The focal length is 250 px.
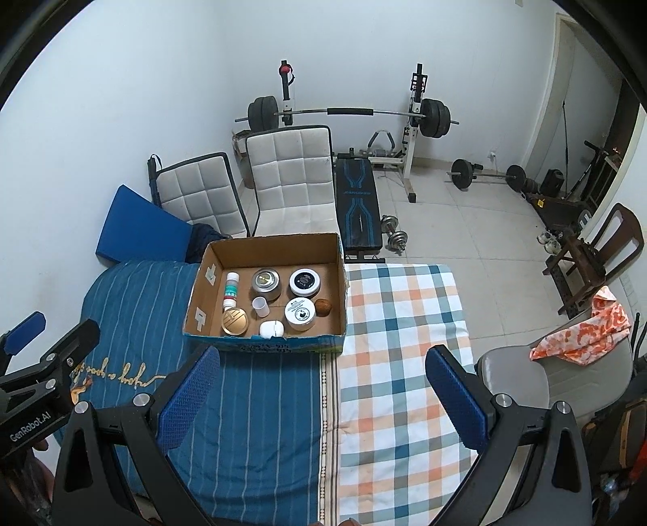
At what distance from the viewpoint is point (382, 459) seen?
0.36 meters

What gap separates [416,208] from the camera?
1748mm

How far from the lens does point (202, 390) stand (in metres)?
0.09

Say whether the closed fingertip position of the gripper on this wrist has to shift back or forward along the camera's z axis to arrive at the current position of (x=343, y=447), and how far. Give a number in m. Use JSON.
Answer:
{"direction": "forward", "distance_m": 0.257}

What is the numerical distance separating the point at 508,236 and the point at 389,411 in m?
1.85

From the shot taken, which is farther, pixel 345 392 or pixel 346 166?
pixel 346 166

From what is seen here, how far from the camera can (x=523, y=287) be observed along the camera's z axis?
130.4 centimetres

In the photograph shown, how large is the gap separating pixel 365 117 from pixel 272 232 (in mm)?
1326

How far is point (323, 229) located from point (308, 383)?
76.5 cm

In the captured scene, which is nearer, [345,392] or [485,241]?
[345,392]

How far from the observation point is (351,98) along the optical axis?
1614 millimetres

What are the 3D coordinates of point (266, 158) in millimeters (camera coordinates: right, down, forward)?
(-252, -498, 1013)

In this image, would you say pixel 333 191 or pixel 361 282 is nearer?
pixel 361 282

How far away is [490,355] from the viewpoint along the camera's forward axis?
70.0cm

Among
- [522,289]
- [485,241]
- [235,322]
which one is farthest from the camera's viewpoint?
[485,241]

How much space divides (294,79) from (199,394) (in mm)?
2073

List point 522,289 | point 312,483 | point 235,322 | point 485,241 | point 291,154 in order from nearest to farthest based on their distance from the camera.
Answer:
point 312,483
point 235,322
point 291,154
point 522,289
point 485,241

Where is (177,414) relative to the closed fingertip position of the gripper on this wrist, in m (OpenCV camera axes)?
(-0.053, 0.015, -0.062)

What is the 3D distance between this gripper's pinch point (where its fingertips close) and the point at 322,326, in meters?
0.41

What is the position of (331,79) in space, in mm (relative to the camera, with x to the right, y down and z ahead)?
(61, -1459, 1489)

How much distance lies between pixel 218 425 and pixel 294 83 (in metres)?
2.08

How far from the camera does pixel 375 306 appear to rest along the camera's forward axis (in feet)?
1.83

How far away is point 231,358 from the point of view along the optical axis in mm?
501

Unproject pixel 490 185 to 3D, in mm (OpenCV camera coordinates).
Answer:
(1642, -838, 1948)

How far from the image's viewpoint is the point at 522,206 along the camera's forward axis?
177.5cm

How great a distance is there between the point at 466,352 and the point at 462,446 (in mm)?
215

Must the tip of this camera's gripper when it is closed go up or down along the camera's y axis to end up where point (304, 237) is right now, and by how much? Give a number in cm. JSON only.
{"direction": "up", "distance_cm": 11.1}
